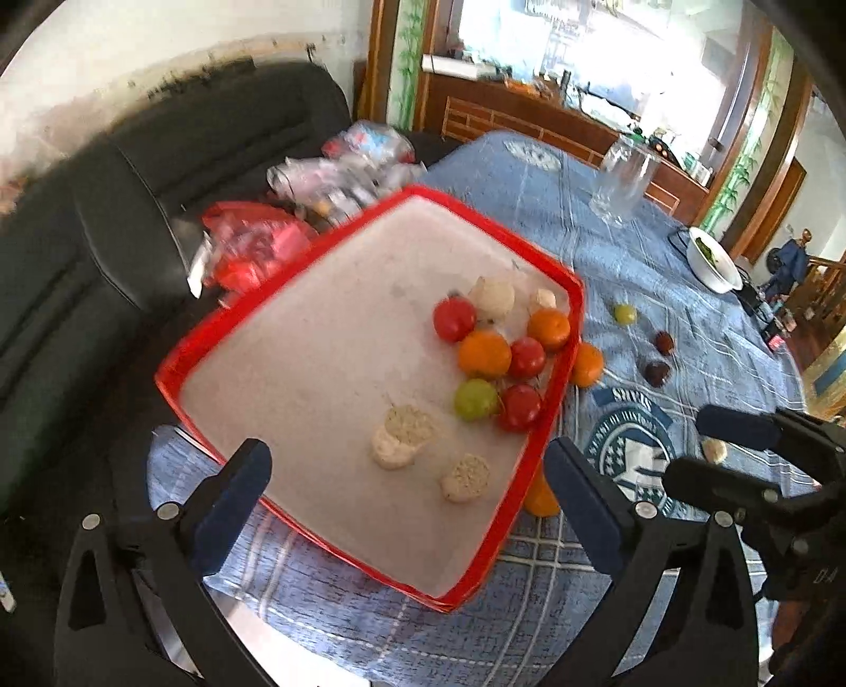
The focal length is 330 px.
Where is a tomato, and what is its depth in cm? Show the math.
Location: (453, 318)
Edge pixels: (434, 328), (475, 308)
Span in the image = √((475 - 434)² + (328 - 308)²) = 46 px
Physical span ≈ 3.2 cm
Depth = focal length × physical span / span in the image = 330 × 3.2 / 46 = 23.0 cm
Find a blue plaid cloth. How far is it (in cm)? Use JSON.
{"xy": [542, 590], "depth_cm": 14.1}
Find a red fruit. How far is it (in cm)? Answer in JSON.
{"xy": [527, 351], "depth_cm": 21.5}
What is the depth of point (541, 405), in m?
0.195
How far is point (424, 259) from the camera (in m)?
0.282
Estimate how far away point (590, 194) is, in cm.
49.3
